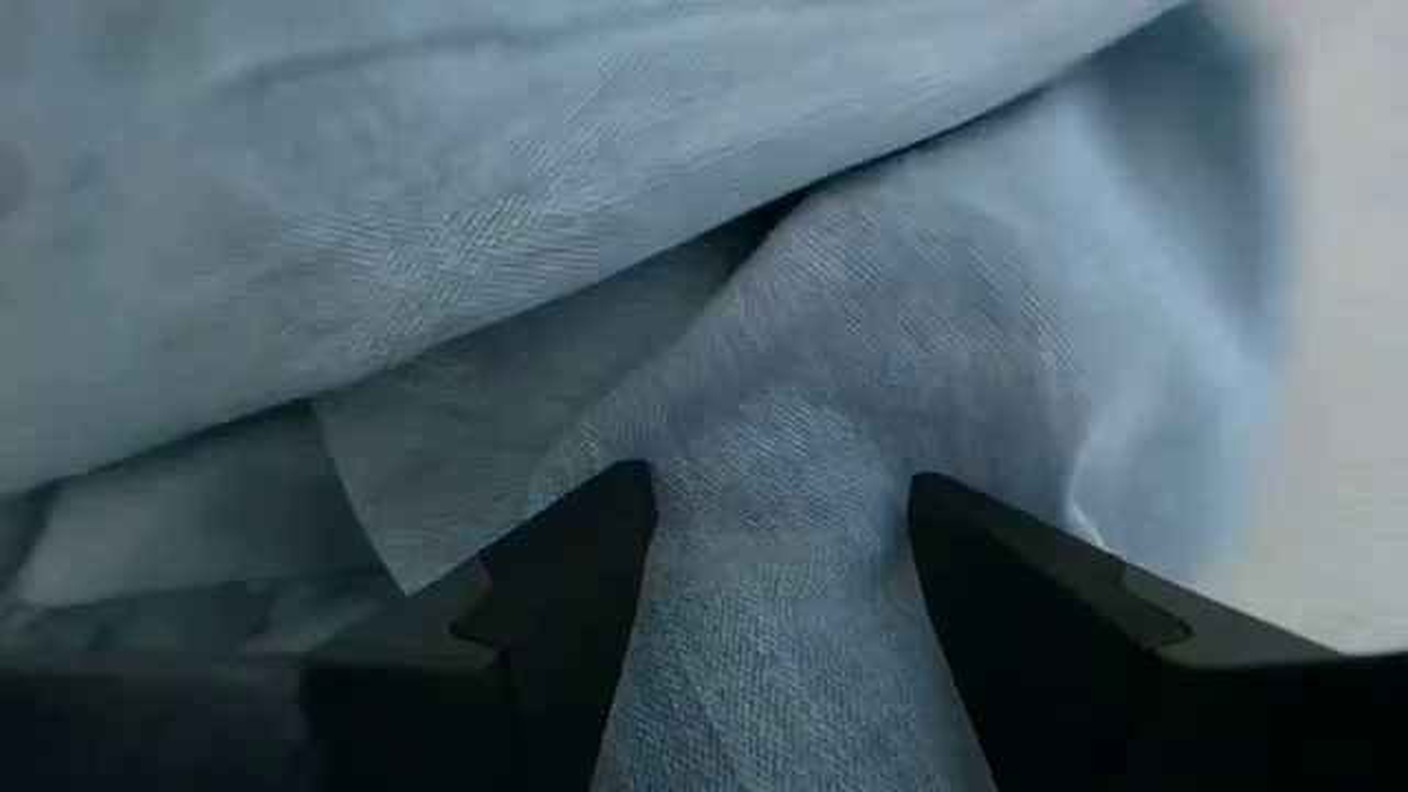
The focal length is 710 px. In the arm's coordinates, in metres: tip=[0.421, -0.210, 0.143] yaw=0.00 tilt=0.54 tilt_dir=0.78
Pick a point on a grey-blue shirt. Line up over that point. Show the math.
Grey-blue shirt: at (837, 441)
Where the gripper would land: (769, 520)
Gap right in the image ~ 0.007 m
Gap up in the image ~ 0.013 m
Image right, in the arm's axes = (cos(yaw), sin(yaw)) = (cos(0.00), sin(0.00)) = (1.000, 0.000)
Image up, in the arm's axes = (-sin(yaw), cos(yaw)) = (0.000, 1.000)
Move = gap right * image right + gap up * image up = 0.007 * (1.000, 0.000) + 0.013 * (0.000, 1.000) = (0.007, 0.013) m
Target = tip + move = (0.421, -0.210) + (0.007, 0.013) = (0.428, -0.197) m
Length of the move = sqrt(0.007**2 + 0.013**2) = 0.015 m
Already lined up (within 0.02 m)? 0.015 < 0.02, so yes
